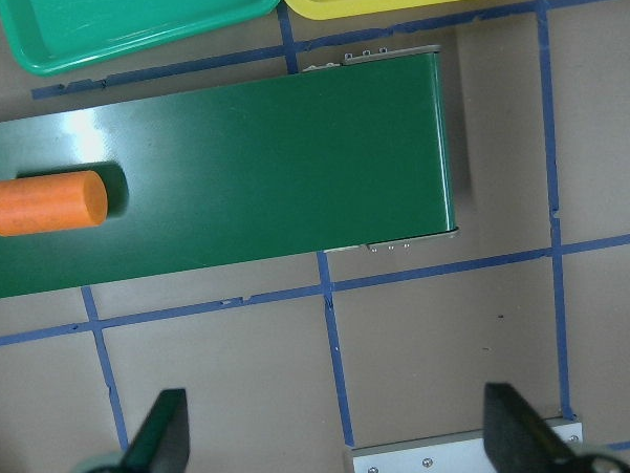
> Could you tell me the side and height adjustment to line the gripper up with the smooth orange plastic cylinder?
Left by 19.2 cm and up by 4.9 cm.
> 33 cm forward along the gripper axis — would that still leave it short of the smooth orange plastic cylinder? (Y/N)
N.
